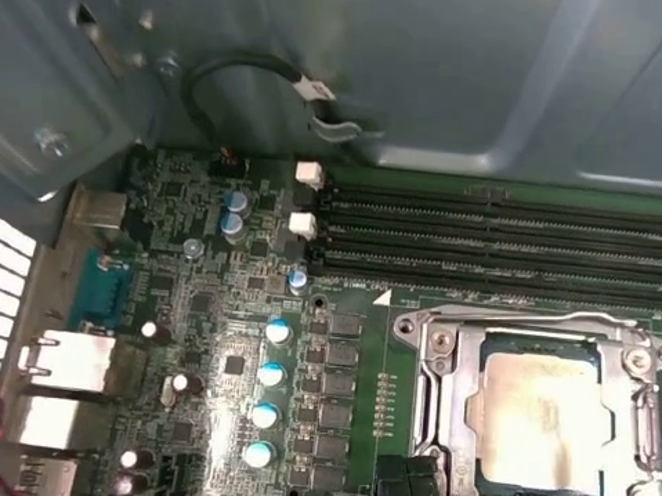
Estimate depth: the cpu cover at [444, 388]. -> 0.182 m.
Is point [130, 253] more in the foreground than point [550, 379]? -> No.
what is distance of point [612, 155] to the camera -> 0.190 m.
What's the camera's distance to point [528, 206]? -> 0.207 m.
